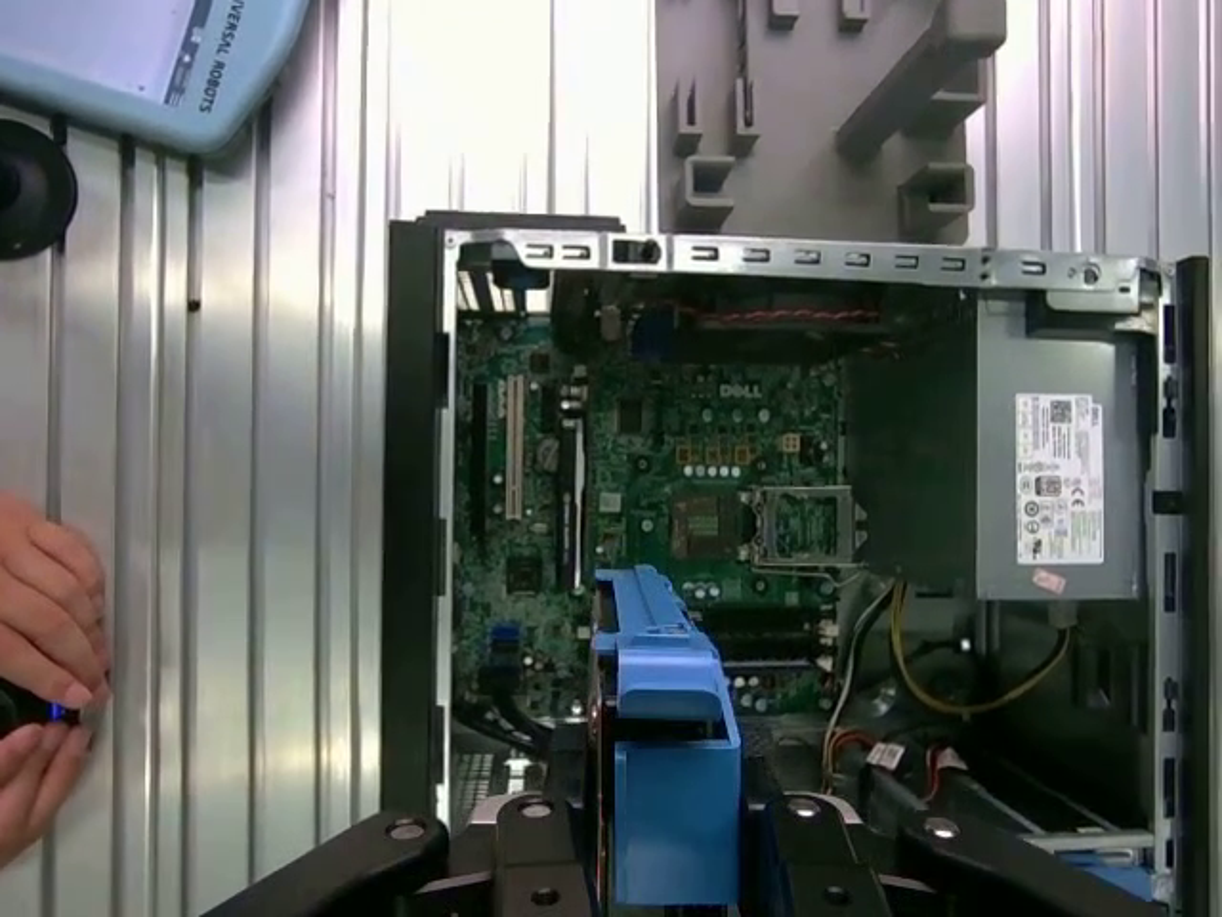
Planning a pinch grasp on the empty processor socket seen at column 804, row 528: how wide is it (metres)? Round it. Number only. 0.06
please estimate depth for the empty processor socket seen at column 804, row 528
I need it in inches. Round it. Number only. 19
